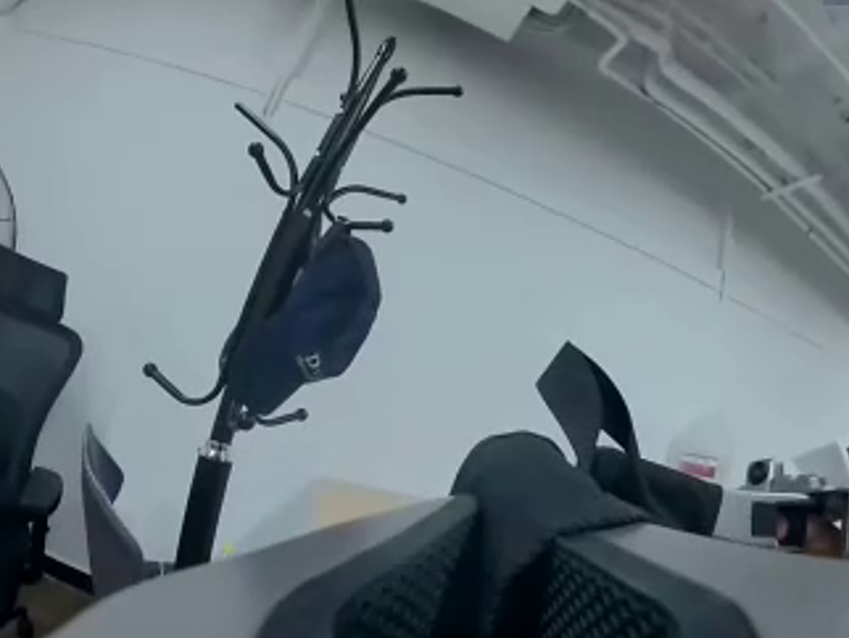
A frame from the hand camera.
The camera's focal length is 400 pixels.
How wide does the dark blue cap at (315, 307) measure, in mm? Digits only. 121
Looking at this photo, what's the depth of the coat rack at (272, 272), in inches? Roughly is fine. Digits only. 21
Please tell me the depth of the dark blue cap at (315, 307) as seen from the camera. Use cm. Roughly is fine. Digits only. 51
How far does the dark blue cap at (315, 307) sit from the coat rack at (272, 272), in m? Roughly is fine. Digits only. 0.10
